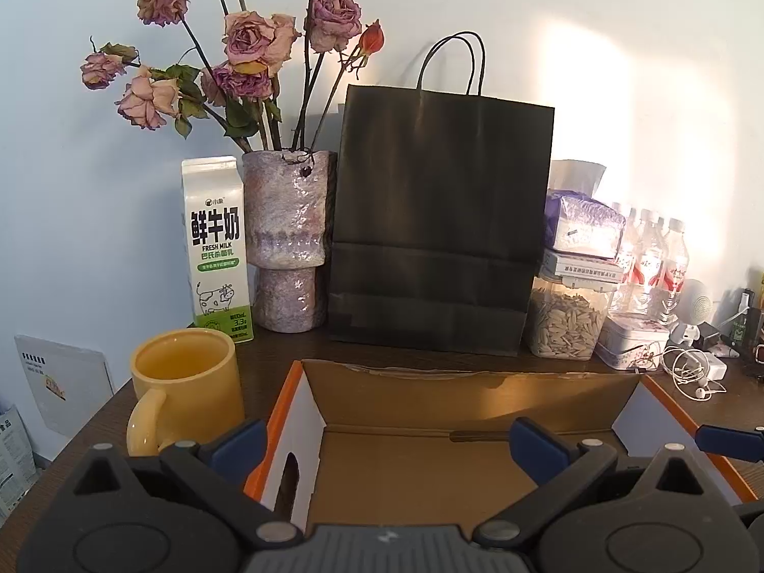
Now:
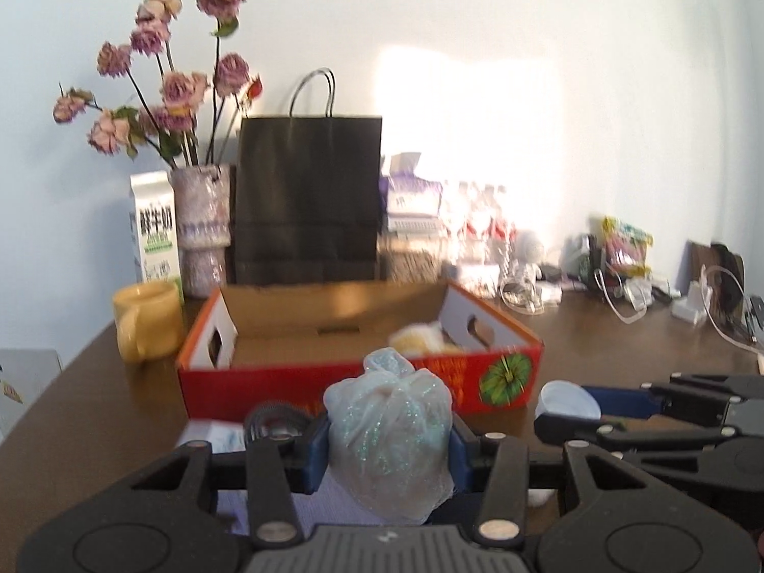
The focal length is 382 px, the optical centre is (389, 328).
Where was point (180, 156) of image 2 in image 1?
[256, 136]
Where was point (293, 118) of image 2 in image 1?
[424, 93]
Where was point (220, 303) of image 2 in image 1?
[303, 388]
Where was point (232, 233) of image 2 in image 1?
[328, 249]
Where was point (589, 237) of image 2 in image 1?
[749, 293]
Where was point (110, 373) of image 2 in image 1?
hidden
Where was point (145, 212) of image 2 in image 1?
[198, 214]
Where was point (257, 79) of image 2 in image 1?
[375, 25]
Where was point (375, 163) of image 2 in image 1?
[542, 174]
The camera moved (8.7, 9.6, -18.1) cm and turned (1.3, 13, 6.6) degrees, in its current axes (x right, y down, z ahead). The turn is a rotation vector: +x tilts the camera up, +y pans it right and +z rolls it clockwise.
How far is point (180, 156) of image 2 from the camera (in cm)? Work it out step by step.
Same point in image 1: (256, 136)
Lens distortion: too large to triangulate
Estimated depth: about 55.0 cm
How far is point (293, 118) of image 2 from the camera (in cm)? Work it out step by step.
Same point in image 1: (424, 93)
Lens distortion: too large to triangulate
Estimated depth: about 57.2 cm
